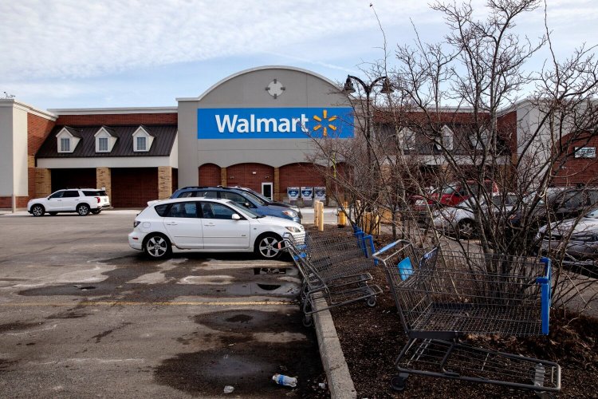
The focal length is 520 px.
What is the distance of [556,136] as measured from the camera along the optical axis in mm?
5016

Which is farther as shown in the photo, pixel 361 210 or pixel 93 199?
pixel 93 199

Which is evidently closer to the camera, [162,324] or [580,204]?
[580,204]

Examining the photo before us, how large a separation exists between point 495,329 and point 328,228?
14.0 metres

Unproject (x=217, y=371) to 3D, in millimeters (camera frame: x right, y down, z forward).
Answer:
(-787, 1654, 5047)

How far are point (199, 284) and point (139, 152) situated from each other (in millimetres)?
31876

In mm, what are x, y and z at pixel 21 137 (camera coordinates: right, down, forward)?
(-19538, -4357, 36969)

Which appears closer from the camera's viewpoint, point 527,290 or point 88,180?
point 527,290

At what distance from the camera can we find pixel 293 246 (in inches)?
271

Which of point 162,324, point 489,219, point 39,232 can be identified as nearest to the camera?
point 489,219

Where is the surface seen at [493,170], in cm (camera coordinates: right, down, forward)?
(195, -29, 528)

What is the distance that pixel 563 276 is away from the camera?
5.81 meters

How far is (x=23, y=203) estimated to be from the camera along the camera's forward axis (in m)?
37.6

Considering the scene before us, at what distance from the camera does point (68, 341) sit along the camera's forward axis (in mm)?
5965

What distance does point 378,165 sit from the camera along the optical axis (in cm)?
748

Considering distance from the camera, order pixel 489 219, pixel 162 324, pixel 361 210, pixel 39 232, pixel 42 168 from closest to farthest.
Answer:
1. pixel 489 219
2. pixel 162 324
3. pixel 361 210
4. pixel 39 232
5. pixel 42 168

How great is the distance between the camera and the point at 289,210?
1752 centimetres

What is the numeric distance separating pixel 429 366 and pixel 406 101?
3.72 metres

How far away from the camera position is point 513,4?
5043 millimetres

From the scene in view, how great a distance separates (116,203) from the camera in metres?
41.6

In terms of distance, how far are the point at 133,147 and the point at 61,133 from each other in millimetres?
5485

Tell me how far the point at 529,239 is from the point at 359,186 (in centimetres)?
658

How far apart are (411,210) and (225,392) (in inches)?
129
